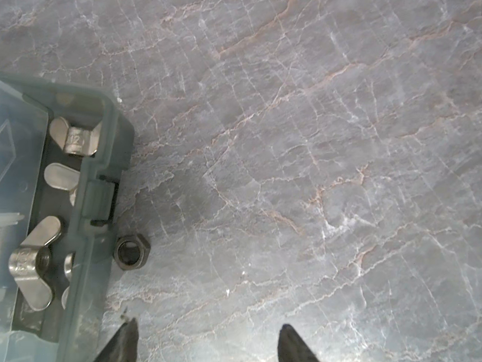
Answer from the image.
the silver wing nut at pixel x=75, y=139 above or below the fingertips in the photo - above
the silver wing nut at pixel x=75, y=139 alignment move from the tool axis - left: 8 cm, up: 5 cm
